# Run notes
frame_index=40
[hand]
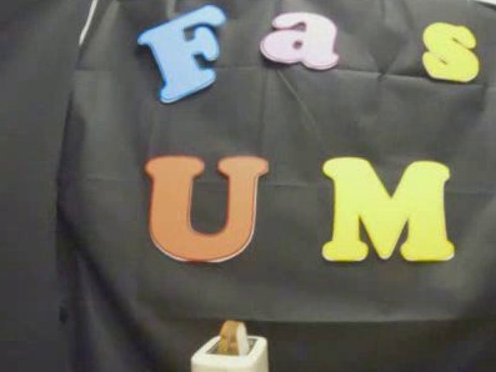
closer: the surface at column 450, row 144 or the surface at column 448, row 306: the surface at column 448, row 306
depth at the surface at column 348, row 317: 0.89 metres
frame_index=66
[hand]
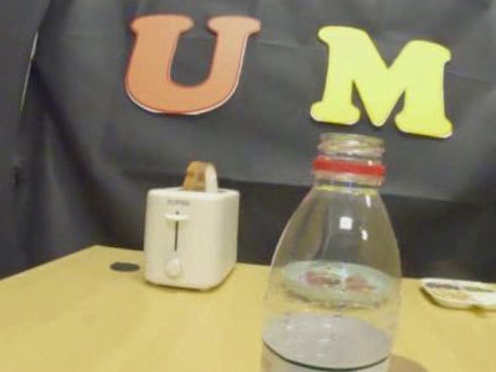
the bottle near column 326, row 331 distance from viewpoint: 0.14 metres
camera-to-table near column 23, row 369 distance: 0.28 metres
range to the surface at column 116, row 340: 0.37 metres
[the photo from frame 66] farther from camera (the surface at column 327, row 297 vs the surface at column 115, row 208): the surface at column 115, row 208
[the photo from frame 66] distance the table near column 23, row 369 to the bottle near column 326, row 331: 0.29 metres
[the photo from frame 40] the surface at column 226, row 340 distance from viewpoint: 0.71 metres
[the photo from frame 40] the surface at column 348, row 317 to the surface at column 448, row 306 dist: 0.26 metres
